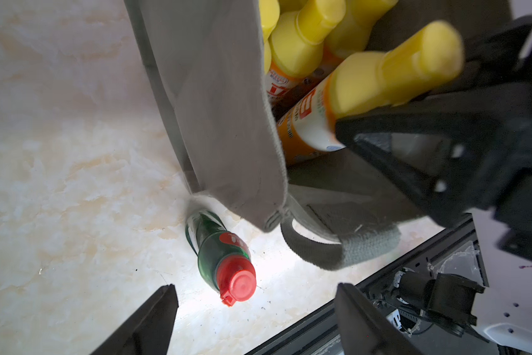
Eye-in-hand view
Query: Q: in the gripper frame, how should the end effector translate to align with the small orange bottle at pixel (383, 70)?
A) 7.4 cm right, 8.6 cm up
B) 7.4 cm left, 8.6 cm down
C) 7.4 cm left, 8.6 cm up
D) 7.4 cm right, 8.6 cm down
Result: A)
Query: Looking at the image, how far left or right of the fingertips is the dark red-capped bottle at pixel (222, 258)?
A) 2.6 cm right
B) 2.6 cm left
Result: B)
Query: gripper pushed 20 cm where it points... still short of the small orange bottle at pixel (383, 70)?
A) Yes
B) No
Result: B)
